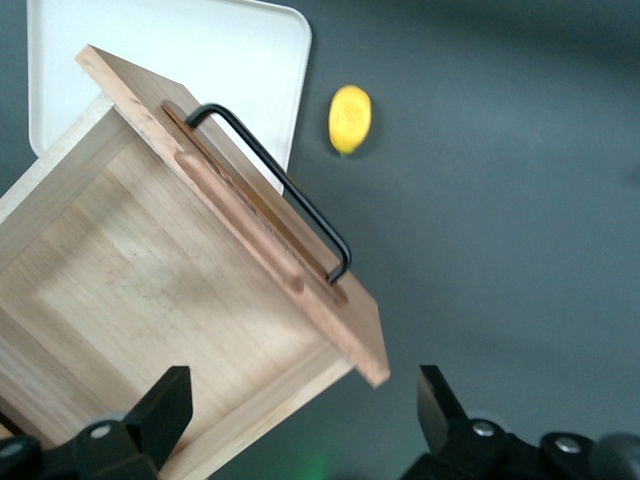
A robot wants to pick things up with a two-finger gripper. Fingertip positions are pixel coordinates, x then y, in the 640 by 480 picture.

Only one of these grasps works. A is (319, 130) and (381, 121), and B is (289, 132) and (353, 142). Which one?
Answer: A

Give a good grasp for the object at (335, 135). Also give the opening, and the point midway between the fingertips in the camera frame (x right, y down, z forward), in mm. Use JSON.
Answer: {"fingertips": [[324, 122], [377, 122]], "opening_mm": 72, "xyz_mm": [35, -160, 521]}

